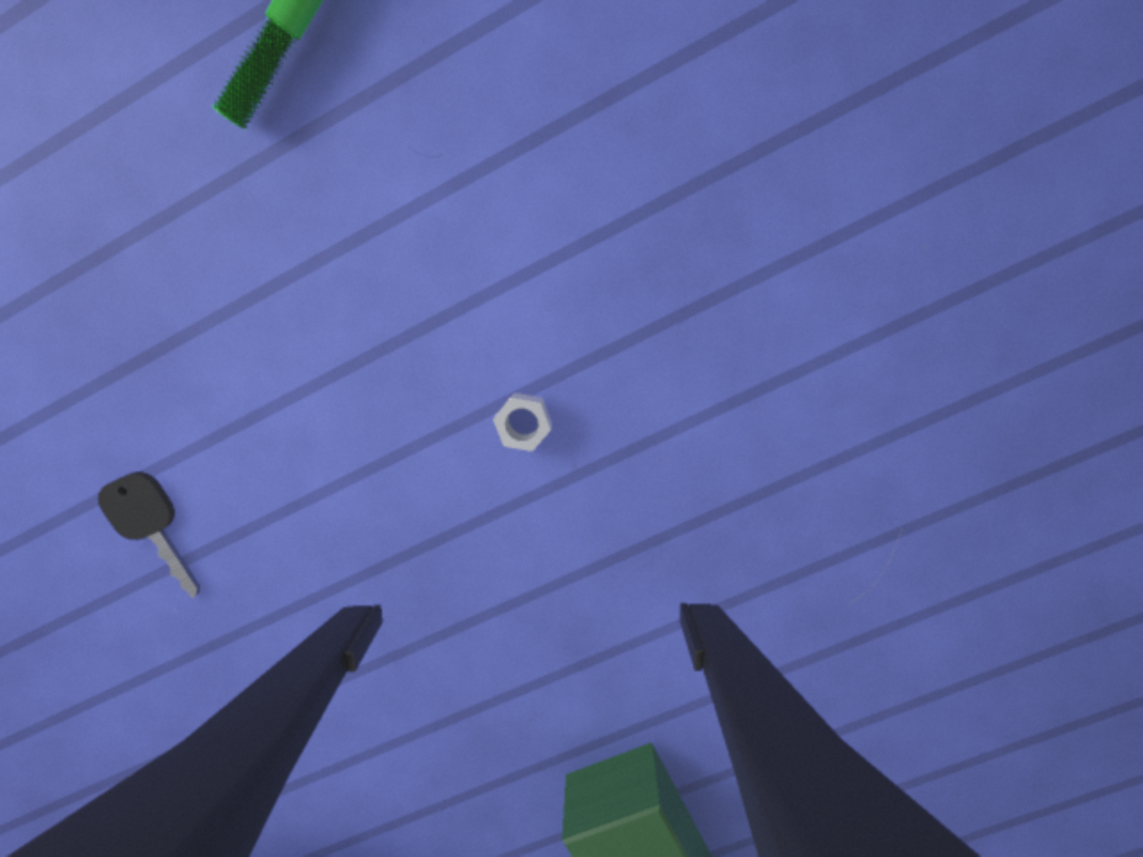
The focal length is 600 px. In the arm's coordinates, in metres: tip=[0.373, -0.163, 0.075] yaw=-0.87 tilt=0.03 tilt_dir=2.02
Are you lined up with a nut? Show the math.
Nut: at (517, 438)
Going straight down, the gripper lands at: (561, 451)
Gap right in the image ≈ -0.017 m
Gap up in the image ≈ 0.008 m
Image right, in the arm's axes = (cos(yaw), sin(yaw)) = (cos(-0.87), sin(-0.87)) = (0.645, -0.764)
Image up, in the arm's axes = (-sin(yaw), cos(yaw)) = (0.764, 0.645)
Move = gap right × image right + gap up × image up = -0.017 × (0.645, -0.764) + 0.008 × (0.764, 0.645) = (-0.005, 0.018) m
Target = tip + move = (0.373, -0.163) + (-0.005, 0.018) = (0.368, -0.145) m
Length of the move = √((-0.005)² + 0.018²) = 0.019 m
Lined up (within 0.02 m)? 0.019 < 0.02, so yes
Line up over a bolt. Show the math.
Bolt: at (265, 59)
Going straight down, the gripper lands at: (561, 451)
Gap right in the image ≈ -0.095 m
Gap up in the image ≈ 0.139 m
Image right, in the arm's axes = (cos(yaw), sin(yaw)) = (cos(-0.87), sin(-0.87)) = (0.645, -0.764)
Image up, in the arm's axes = (-sin(yaw), cos(yaw)) = (0.764, 0.645)
Move = gap right × image right + gap up × image up = -0.095 × (0.645, -0.764) + 0.139 × (0.764, 0.645) = (0.045, 0.162) m
Target = tip + move = (0.373, -0.163) + (0.045, 0.162) = (0.418, -0.001) m
Length of the move = √(0.045² + 0.162²) = 0.168 m
Already lined up (within 0.02 m)? 0.168 ≥ 0.02, so no
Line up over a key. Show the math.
Key: at (145, 518)
Going straight down, the gripper lands at: (561, 451)
Gap right in the image ≈ -0.174 m
Gap up in the image ≈ -0.027 m
Image right, in the arm's axes = (cos(yaw), sin(yaw)) = (cos(-0.87), sin(-0.87)) = (0.645, -0.764)
Image up, in the arm's axes = (-sin(yaw), cos(yaw)) = (0.764, 0.645)
Move = gap right × image right + gap up × image up = -0.174 × (0.645, -0.764) + (-0.027) × (0.764, 0.645) = (-0.133, 0.116) m
Target = tip + move = (0.373, -0.163) + (-0.133, 0.116) = (0.240, -0.047) m
Length of the move = √((-0.133)² + 0.116²) = 0.176 m
Already lined up (within 0.02 m)? 0.176 ≥ 0.02, so no
